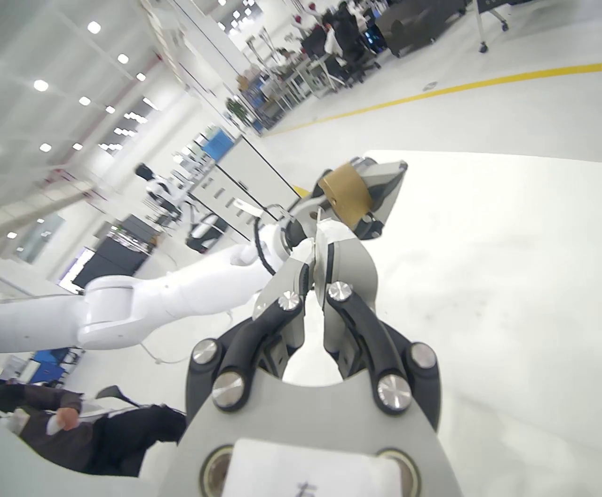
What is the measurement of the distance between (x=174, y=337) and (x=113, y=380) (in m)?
1.28

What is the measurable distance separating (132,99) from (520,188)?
23.605 ft

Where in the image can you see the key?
[319, 214]

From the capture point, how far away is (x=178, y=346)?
2.27 metres

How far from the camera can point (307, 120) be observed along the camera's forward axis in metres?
4.93

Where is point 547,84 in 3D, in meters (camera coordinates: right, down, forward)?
(1.557, -0.995, 1.313)

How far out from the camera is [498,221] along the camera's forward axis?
1.099 feet

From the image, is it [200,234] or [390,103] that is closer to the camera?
[390,103]

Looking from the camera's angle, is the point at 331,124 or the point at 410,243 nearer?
the point at 410,243

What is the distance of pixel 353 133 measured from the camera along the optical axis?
2922mm

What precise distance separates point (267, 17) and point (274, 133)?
2.70m

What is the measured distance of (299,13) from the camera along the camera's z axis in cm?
507.6

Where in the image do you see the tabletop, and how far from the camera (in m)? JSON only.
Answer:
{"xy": [494, 282], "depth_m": 0.293}

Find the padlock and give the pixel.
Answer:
(347, 194)

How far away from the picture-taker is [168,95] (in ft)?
17.33

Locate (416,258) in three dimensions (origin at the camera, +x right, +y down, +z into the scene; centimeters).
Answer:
(19.2, 3.6, 39.2)

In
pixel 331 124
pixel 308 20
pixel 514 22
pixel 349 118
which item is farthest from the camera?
pixel 308 20

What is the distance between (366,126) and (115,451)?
11.179ft

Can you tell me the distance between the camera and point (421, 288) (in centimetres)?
35.5

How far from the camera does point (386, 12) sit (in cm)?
338.7
